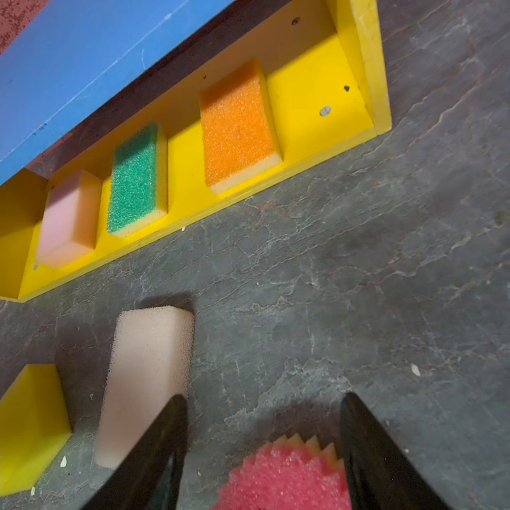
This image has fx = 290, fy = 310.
toward the round red sponge located at (286, 479), the camera-relative depth direction for the white sponge located at (145, 383): closer
From the camera's view, relative to the yellow sponge located at (31, 426), the round red sponge located at (286, 479) is on the right.
The horizontal direction the pink sponge located at (67, 217) must move in the image to reach the orange sponge located at (237, 128) is right.
